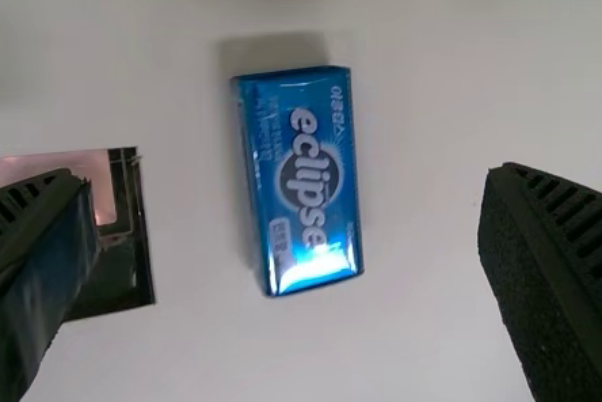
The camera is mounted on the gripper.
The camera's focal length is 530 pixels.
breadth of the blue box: 3.7 cm.
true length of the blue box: 7.4 cm.
